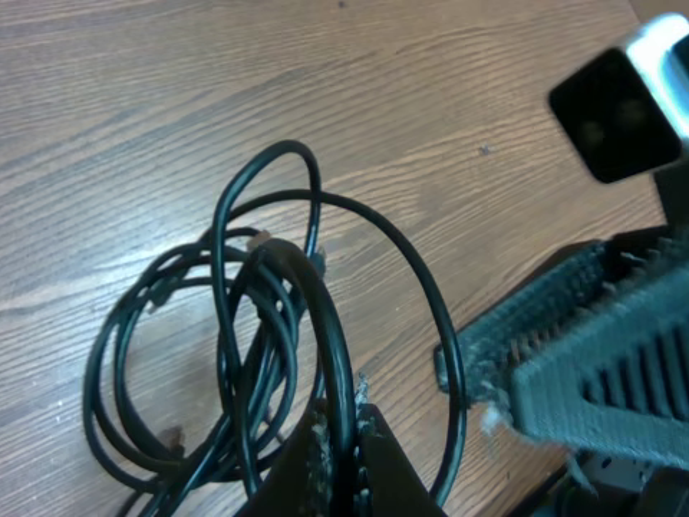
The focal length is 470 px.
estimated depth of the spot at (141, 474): 35 cm
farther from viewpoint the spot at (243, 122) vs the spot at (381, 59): the spot at (381, 59)
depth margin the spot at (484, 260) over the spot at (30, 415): 18 cm
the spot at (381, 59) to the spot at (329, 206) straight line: 19 cm
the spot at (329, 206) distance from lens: 45 cm
